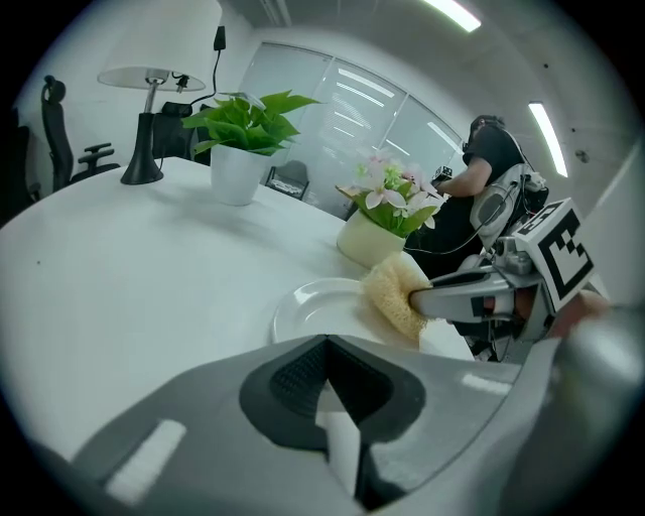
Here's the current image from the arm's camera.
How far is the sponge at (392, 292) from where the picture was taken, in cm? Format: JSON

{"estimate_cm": 15.1}

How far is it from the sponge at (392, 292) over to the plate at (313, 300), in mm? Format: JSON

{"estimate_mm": 83}

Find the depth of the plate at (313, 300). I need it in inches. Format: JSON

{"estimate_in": 5.9}

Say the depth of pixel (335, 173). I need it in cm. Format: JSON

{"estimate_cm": 191.4}

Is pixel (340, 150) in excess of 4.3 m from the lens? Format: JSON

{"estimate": false}

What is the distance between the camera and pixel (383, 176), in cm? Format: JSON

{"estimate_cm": 18.3}

